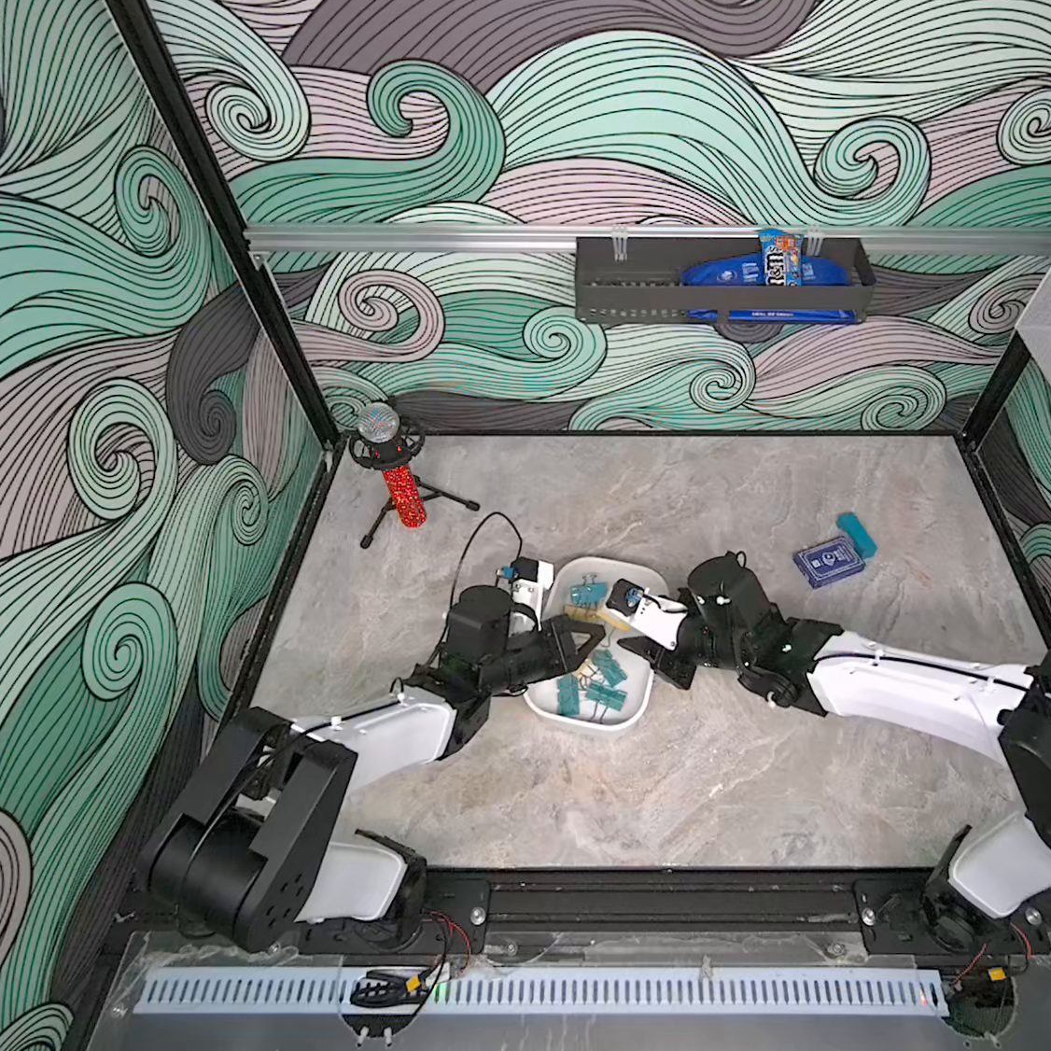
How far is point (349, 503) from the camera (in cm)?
113.6
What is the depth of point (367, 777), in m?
0.533
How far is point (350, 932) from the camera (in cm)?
68.6
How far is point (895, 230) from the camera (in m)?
0.977
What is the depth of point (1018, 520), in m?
1.151
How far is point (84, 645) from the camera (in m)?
0.711
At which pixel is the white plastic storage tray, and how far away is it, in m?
(613, 687), 0.920 m
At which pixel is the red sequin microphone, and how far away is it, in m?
(385, 441), 0.877 m
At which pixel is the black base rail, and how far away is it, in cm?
(440, 911), 74.9 cm
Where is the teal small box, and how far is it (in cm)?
(863, 542), 106.8 cm
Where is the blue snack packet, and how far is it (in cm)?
(781, 250), 92.1 cm
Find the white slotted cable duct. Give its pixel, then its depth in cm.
(285, 992), 71.0 cm
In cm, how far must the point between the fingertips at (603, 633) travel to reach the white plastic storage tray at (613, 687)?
10.0
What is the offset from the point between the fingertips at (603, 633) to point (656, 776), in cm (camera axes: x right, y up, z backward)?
6.7, -17.6, 1.6
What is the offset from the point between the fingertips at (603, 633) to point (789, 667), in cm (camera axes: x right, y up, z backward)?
17.7, 2.0, 24.2
